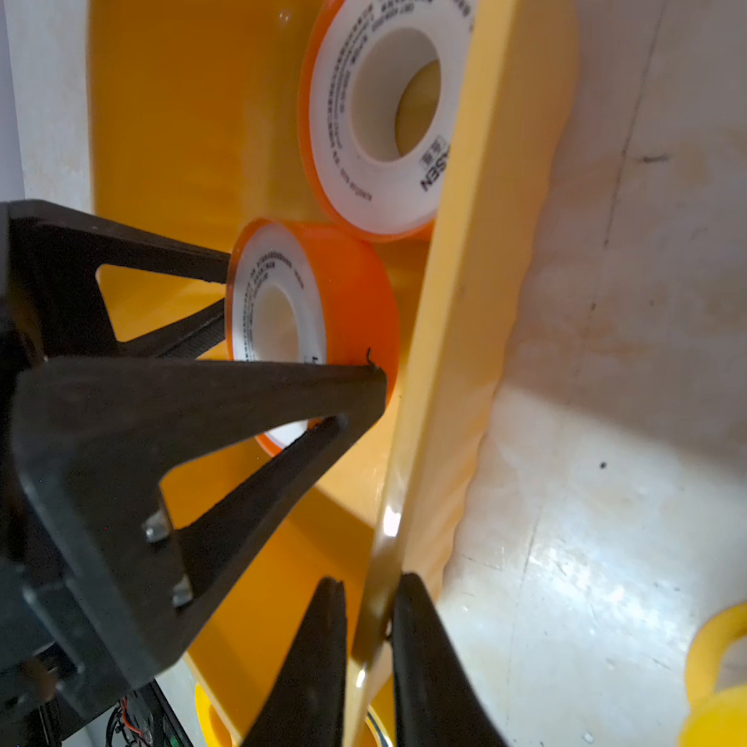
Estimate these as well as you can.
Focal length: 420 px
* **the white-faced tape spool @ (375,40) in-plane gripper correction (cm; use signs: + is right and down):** +0, -11
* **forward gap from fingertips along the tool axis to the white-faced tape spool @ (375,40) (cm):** 9
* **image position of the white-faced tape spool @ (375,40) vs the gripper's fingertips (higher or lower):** higher
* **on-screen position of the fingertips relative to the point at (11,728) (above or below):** above
